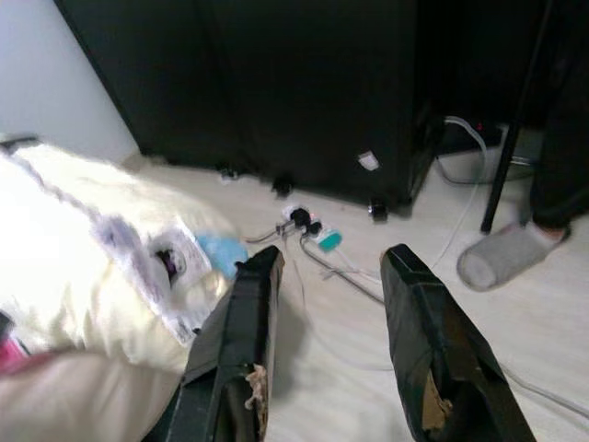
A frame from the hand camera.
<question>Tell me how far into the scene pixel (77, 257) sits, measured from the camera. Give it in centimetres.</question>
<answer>30.6 cm</answer>
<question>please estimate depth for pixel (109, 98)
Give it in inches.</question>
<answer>44.3 in</answer>
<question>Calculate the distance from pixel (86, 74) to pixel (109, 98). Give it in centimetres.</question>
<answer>9.2 cm</answer>
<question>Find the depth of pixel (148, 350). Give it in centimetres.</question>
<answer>33.2 cm</answer>
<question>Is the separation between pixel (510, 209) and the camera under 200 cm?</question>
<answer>yes</answer>
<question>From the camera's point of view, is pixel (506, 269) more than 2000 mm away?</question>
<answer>no</answer>
